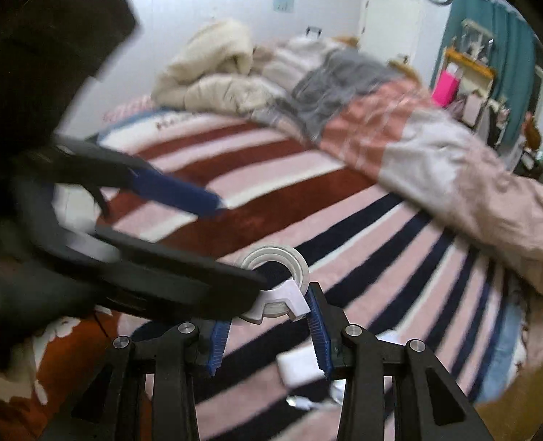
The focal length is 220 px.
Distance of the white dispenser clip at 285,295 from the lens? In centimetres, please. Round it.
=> about 11 cm
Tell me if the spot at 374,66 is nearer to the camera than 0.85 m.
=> yep
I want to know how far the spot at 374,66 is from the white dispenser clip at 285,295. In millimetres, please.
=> about 686 mm
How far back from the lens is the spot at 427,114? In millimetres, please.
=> about 382 mm
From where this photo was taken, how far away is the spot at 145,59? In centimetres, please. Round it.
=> about 123 cm
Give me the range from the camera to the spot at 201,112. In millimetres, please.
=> about 591 mm
